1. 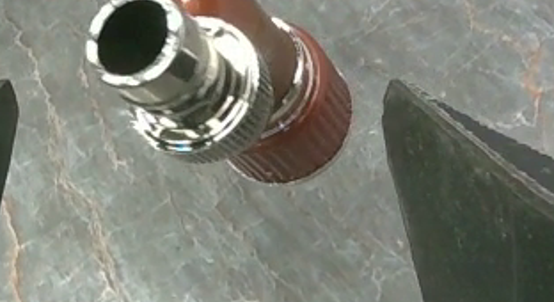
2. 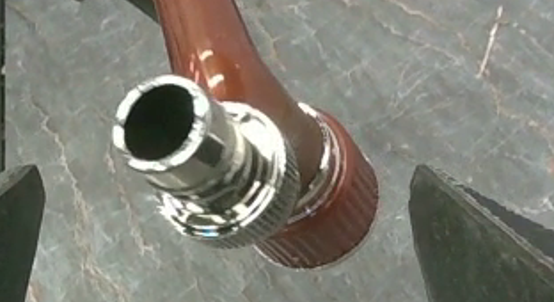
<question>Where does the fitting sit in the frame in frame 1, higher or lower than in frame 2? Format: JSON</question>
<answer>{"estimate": "higher"}</answer>
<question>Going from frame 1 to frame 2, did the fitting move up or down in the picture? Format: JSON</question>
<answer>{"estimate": "down"}</answer>
